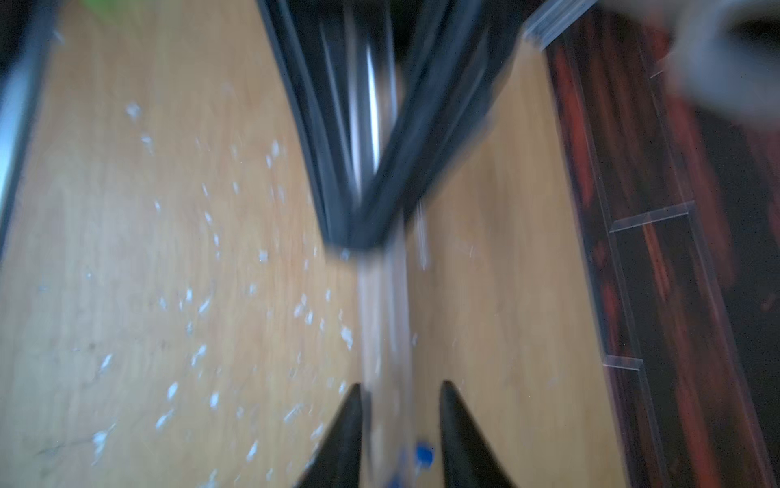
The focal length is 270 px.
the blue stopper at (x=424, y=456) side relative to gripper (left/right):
Right
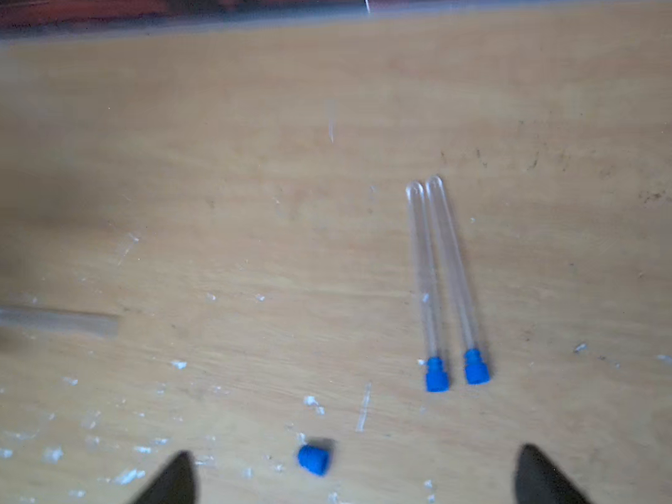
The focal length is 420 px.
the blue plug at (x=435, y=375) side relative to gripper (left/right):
Right
